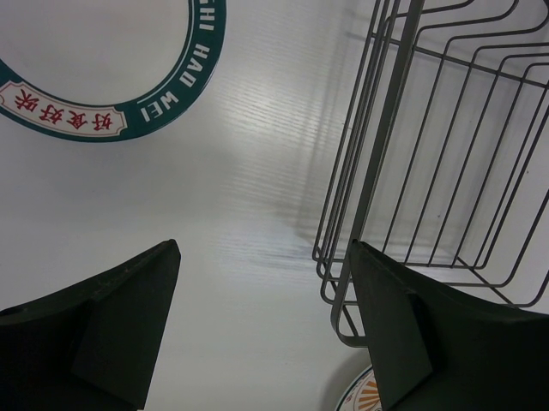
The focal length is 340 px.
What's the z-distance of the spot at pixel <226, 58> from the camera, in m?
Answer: 0.247 metres.
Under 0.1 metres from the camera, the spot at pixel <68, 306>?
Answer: Yes.
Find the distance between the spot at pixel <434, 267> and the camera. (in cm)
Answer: 36.5 centimetres.
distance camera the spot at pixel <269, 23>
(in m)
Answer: 0.246 metres.
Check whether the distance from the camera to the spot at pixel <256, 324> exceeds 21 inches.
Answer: No.
